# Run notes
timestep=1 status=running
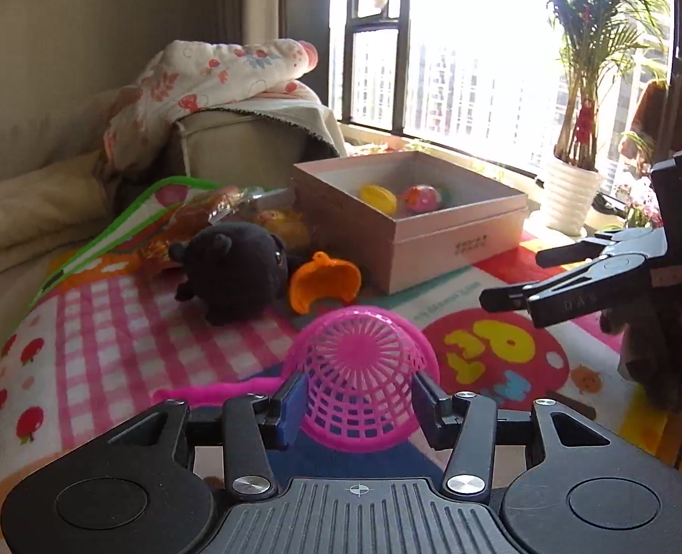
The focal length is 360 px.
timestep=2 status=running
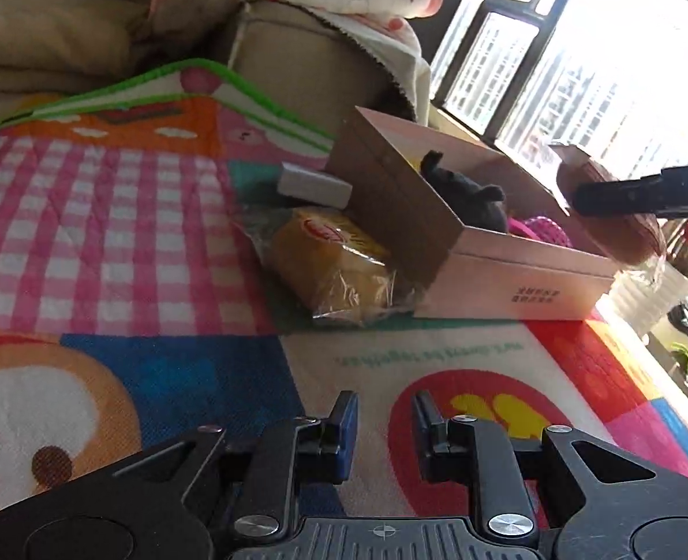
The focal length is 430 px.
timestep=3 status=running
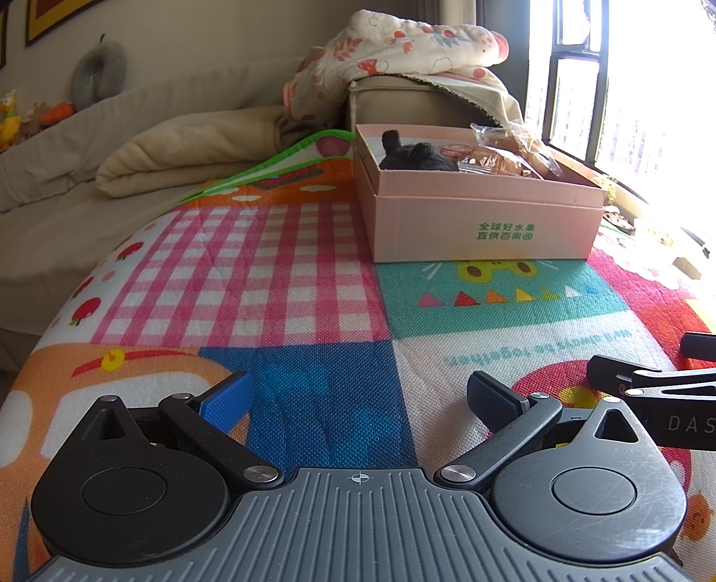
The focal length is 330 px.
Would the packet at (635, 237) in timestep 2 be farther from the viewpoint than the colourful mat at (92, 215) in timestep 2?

No

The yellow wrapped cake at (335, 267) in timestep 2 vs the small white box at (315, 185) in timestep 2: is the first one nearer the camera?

Yes

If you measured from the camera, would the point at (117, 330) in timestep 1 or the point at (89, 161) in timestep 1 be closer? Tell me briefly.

I'd say the point at (117, 330) in timestep 1.

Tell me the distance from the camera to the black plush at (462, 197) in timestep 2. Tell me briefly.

Roughly 0.283 m.

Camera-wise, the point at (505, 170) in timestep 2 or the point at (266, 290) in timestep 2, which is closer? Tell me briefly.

The point at (266, 290) in timestep 2 is the nearer one.

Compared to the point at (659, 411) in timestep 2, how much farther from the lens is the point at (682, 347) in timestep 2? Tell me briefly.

Close to 1.047 m.

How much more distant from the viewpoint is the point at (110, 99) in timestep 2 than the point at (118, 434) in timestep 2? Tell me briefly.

Looks like 0.215 m.

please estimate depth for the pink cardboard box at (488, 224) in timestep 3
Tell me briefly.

0.225 m or so.

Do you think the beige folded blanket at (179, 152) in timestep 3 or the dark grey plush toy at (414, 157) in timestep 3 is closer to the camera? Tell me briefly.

That's the dark grey plush toy.

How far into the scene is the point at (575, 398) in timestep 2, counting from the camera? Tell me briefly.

It's about 0.256 m away.

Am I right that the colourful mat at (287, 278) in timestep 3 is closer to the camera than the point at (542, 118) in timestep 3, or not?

Yes

